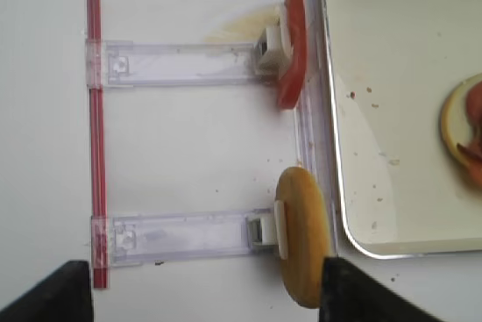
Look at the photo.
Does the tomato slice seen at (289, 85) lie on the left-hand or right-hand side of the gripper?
right
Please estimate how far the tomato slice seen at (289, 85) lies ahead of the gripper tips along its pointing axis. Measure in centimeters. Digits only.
20.7
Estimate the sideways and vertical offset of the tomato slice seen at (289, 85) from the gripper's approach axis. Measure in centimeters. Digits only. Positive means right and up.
(6.1, 2.8)
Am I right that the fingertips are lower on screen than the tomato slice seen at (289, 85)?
yes
